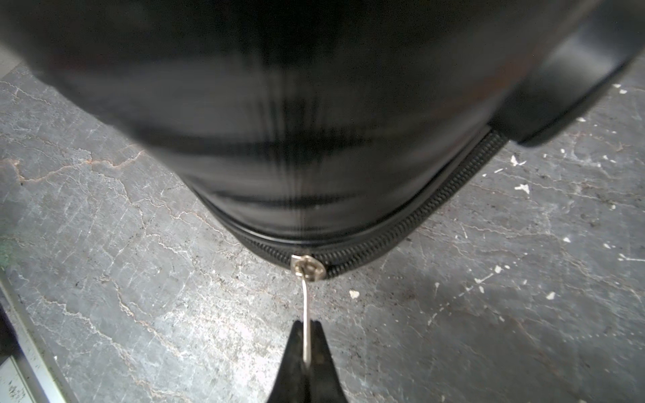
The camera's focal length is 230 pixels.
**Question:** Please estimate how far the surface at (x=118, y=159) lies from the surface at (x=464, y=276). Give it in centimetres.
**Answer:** 35.2

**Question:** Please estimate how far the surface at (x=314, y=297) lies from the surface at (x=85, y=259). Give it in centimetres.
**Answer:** 22.1

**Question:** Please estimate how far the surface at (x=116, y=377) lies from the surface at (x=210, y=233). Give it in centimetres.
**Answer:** 12.4

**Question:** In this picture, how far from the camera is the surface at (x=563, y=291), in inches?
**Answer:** 6.6

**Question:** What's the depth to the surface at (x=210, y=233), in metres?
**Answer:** 0.209

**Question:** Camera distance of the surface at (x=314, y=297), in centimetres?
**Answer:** 18.3

